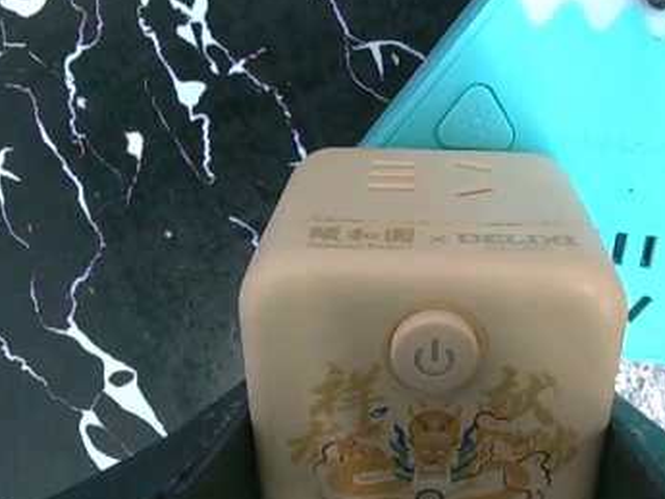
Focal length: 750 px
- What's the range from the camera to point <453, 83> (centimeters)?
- 15.2 centimeters
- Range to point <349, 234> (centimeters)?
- 11.0 centimeters
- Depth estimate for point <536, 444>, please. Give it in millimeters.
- 108 millimeters
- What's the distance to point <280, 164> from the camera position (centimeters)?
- 21.1 centimeters
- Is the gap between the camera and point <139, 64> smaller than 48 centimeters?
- yes
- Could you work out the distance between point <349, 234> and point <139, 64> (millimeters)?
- 129 millimeters
